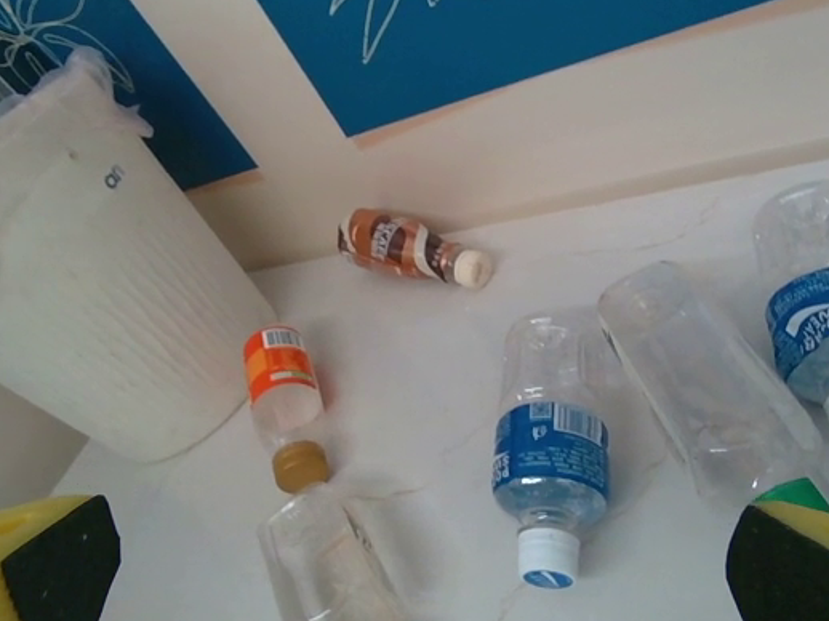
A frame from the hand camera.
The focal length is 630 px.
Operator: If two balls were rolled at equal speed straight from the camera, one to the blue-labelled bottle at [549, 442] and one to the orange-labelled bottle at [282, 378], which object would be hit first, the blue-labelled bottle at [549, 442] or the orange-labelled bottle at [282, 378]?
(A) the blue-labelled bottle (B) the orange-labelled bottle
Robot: (A)
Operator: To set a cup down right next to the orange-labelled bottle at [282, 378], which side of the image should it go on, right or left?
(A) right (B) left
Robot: (B)
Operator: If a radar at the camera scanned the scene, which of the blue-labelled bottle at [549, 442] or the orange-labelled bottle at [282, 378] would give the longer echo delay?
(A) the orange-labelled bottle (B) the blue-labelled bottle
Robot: (A)
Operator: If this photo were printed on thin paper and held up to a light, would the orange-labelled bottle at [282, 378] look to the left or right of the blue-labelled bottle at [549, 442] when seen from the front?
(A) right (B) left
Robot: (B)
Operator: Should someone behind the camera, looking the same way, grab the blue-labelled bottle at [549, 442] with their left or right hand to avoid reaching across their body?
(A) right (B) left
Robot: (A)
